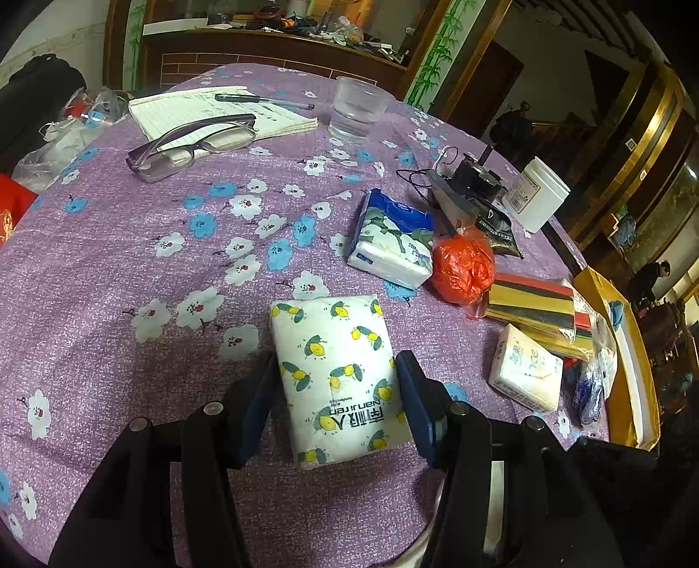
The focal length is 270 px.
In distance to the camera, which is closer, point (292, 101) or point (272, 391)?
point (272, 391)

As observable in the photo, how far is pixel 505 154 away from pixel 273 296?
363.9 cm

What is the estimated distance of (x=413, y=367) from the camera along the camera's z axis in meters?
0.10

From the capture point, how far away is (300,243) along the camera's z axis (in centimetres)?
17.5

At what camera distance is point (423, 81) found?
101.5 cm

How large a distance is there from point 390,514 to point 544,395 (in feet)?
0.43

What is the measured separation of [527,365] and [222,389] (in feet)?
0.62

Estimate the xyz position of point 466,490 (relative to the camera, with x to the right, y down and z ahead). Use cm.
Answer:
(3.0, 4.6, 4.3)

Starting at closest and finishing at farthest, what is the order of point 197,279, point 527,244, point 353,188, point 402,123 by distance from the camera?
1. point 197,279
2. point 353,188
3. point 527,244
4. point 402,123

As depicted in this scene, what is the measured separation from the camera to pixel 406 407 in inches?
3.82

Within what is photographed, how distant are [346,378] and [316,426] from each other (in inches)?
0.90

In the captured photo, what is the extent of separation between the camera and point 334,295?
162 mm

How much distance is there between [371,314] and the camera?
0.392 feet

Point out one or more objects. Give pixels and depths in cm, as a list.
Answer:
- worktop (131, 261): 12.6 cm
- blue tissue pack (392, 241): 16.7 cm
- lemon-print tissue pack (339, 376): 10.4 cm

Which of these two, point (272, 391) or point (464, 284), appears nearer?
point (272, 391)

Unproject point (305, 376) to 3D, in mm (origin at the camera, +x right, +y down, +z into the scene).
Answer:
(-12, 36, 102)

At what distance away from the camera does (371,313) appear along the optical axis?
12.0cm

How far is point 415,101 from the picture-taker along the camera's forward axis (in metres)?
1.11
